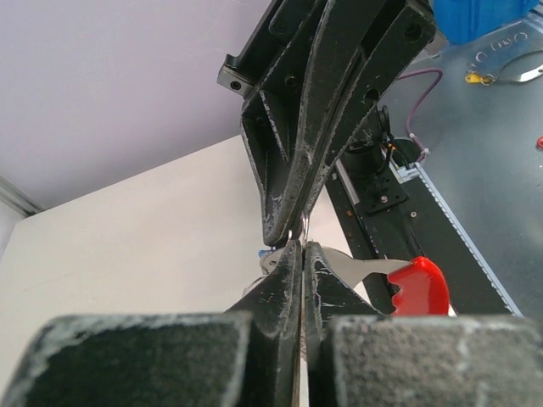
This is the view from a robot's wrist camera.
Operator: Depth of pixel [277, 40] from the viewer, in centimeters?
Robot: In this image, the depth of pixel [277, 40] is roughly 18.7 cm.
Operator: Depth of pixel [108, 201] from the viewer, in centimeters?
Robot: In this image, the depth of pixel [108, 201] is roughly 84.2 cm.
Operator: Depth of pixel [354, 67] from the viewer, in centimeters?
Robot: In this image, the depth of pixel [354, 67] is roughly 15.6 cm.
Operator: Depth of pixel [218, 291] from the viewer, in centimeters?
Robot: In this image, the depth of pixel [218, 291] is roughly 58.8 cm.
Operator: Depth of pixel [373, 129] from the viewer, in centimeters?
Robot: In this image, the depth of pixel [373, 129] is roughly 51.9 cm.
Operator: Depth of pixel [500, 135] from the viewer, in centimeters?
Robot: In this image, the depth of pixel [500, 135] is roughly 57.6 cm.
